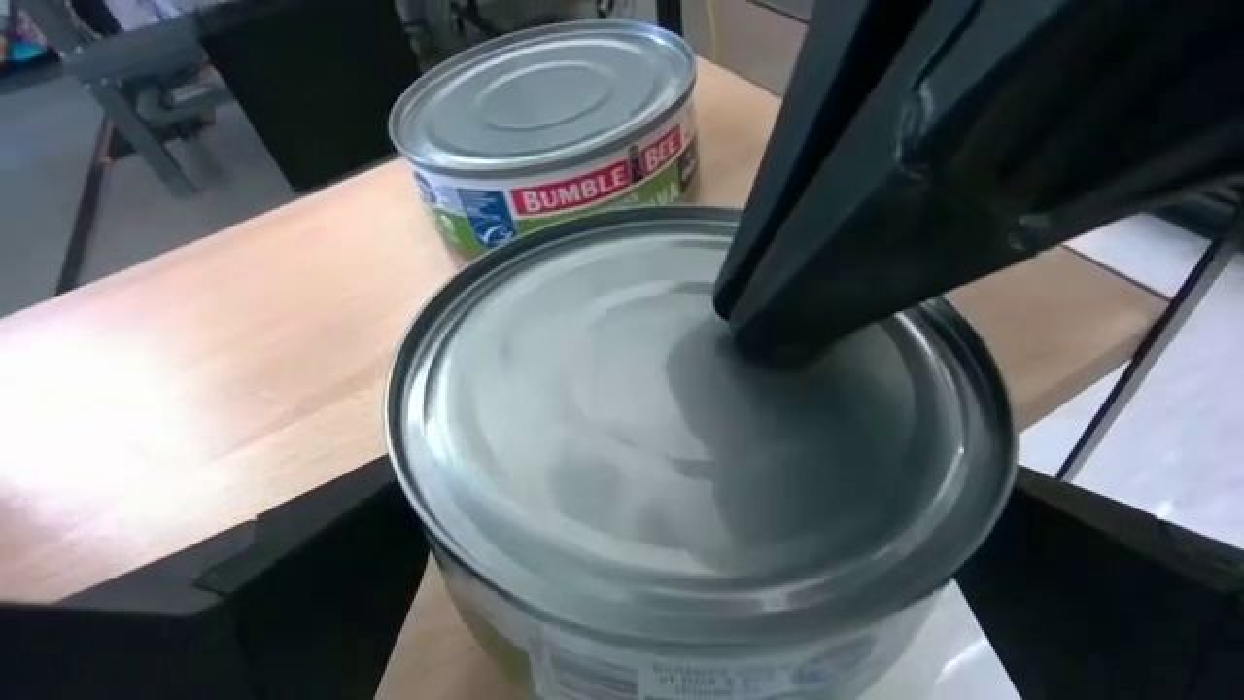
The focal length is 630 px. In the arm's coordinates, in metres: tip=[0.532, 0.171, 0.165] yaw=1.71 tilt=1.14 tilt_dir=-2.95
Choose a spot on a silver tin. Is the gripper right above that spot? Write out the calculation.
Silver tin: pixel (702, 438)
Spot straight below the gripper: (686, 466)
Gap right in the picture ≈ 0.003 m
Gap up in the picture ≈ -0.008 m, after correcting for the viewing angle (in raw pixels, the point is above the landing spot)
Picture right, in the arm's axes = (cos(yaw), sin(yaw)) = (cos(1.71), sin(1.71)) = (-0.139, 0.990)
Picture up, in the arm's axes = (-sin(yaw), cos(yaw)) = (-0.990, -0.139)
Move = gap right × picture right + gap up × picture up = 0.003 × (-0.139, 0.990) + (-0.008) × (-0.990, -0.139) = (0.008, 0.004) m
New position = tip + move = (0.532, 0.171) + (0.008, 0.004) = (0.540, 0.175) m
Length of the move = √(0.008² + 0.004²) = 0.009 m
Lined up (within 0.02 m)? 0.009 < 0.02, so yes
